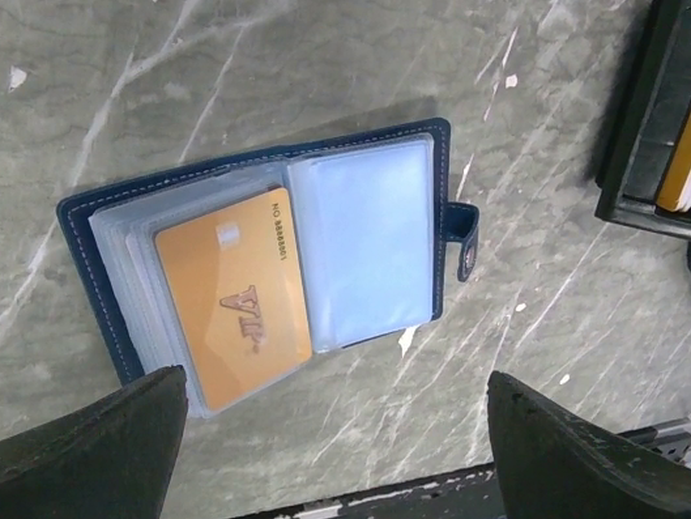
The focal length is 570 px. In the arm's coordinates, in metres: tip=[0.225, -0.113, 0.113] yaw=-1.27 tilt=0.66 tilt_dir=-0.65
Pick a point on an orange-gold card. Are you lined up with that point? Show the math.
Orange-gold card: pixel (230, 251)
Where the gripper would land if lowered vertically: (222, 264)
Offset right in the picture ≈ 0.004 m
Offset up in the picture ≈ 0.004 m
Picture right, in the arm's axes = (cos(yaw), sin(yaw)) = (cos(-1.27), sin(-1.27)) = (0.296, -0.955)
Picture up, in the arm's axes = (-sin(yaw), cos(yaw)) = (0.955, 0.296)
Move = offset right · picture right + offset up · picture up = 0.004 · (0.296, -0.955) + 0.004 · (0.955, 0.296) = (0.005, -0.003) m
Goal = tip + move = (0.225, -0.113) + (0.005, -0.003) = (0.230, -0.116) m
Length of the move = √(0.005² + (-0.003)²) = 0.006 m
Lined up (within 0.02 m)? 0.006 < 0.02, so yes
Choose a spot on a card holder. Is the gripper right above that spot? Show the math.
Card holder: pixel (333, 205)
Where the gripper would land if lowered vertically: (222, 264)
Offset right in the picture ≈ 0.052 m
Offset up in the picture ≈ 0.012 m
Picture right, in the arm's axes = (cos(yaw), sin(yaw)) = (cos(-1.27), sin(-1.27)) = (0.296, -0.955)
Picture up, in the arm's axes = (-sin(yaw), cos(yaw)) = (0.955, 0.296)
Move = offset right · picture right + offset up · picture up = 0.052 · (0.296, -0.955) + 0.012 · (0.955, 0.296) = (0.027, -0.046) m
Goal = tip + move = (0.225, -0.113) + (0.027, -0.046) = (0.252, -0.159) m
Length of the move = √(0.027² + (-0.046)²) = 0.053 m
Lined up (within 0.02 m)? 0.053 ≥ 0.02, so no
